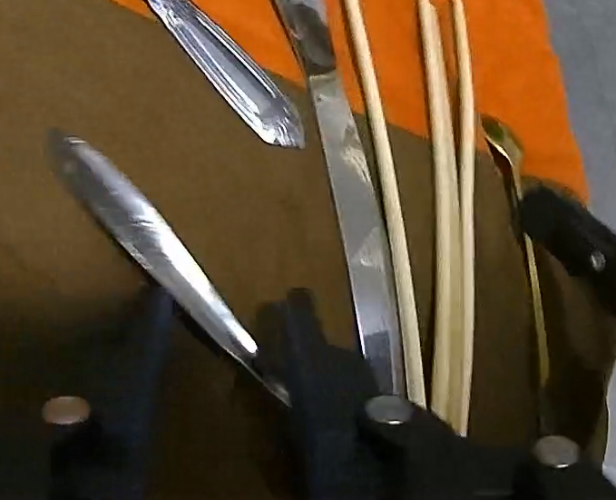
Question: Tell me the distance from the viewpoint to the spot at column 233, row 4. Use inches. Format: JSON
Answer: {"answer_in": 6}

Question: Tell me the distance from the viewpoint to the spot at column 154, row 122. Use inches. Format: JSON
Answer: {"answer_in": 5}

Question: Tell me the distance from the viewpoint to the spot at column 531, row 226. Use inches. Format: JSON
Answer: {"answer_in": 8}

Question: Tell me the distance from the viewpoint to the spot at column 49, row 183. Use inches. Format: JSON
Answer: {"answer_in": 4}

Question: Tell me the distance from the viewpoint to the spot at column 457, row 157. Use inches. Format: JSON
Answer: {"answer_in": 8}

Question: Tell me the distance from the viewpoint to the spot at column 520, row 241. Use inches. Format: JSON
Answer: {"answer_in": 8}

